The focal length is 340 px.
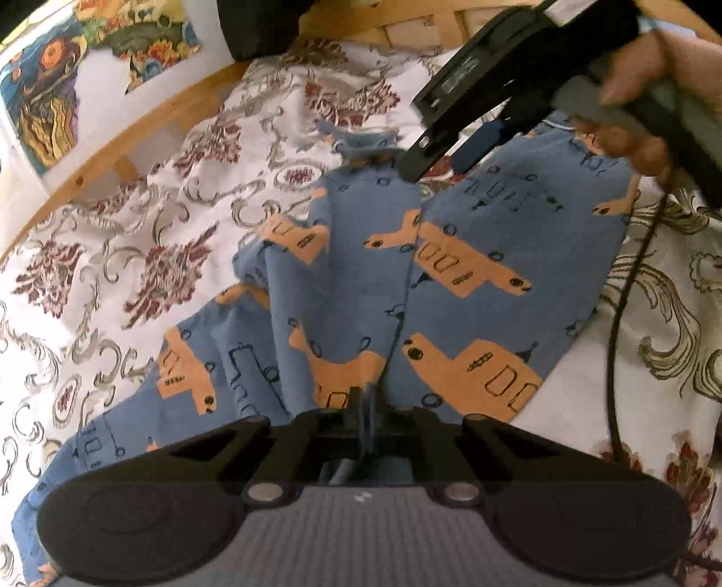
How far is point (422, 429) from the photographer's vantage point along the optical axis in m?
0.090

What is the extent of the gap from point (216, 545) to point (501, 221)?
23.4cm

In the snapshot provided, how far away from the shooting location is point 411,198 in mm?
263

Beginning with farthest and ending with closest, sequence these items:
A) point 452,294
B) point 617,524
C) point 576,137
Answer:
point 576,137 > point 452,294 > point 617,524

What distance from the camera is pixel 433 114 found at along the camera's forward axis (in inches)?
5.56

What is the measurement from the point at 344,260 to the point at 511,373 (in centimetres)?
13.0

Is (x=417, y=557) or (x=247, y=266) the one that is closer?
(x=417, y=557)

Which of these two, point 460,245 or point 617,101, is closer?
point 617,101

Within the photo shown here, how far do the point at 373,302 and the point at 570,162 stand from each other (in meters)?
0.204

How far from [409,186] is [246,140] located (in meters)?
0.378

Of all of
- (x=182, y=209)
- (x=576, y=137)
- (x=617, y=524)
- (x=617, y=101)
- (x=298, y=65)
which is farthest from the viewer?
(x=298, y=65)

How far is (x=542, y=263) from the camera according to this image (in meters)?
0.184

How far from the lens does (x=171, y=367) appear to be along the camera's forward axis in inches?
8.85

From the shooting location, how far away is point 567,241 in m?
0.184

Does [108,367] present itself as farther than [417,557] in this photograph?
Yes

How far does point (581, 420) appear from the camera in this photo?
5.00 inches

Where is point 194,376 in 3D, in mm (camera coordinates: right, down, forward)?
(-121, 45, 215)

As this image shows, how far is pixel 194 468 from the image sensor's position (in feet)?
0.203

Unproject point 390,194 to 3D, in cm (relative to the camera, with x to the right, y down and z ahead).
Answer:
(2.1, -9.8, 26.9)

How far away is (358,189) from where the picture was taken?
28.1cm

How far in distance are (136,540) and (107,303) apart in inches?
18.43

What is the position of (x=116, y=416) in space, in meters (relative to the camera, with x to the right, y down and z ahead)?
(-0.195, 0.081, 0.202)

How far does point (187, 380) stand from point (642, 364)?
0.930 feet
